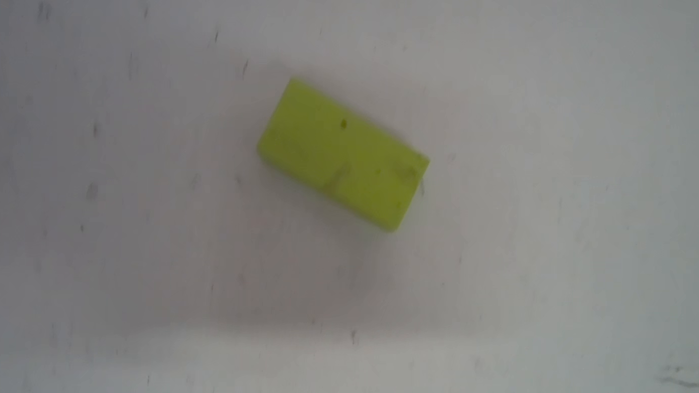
The green block seen at 321,142 is approximately 3.1 cm in width.
The length of the green block seen at 321,142 is about 5.9 cm.
The camera sees the green block seen at 321,142 at a depth of 12.6 cm.
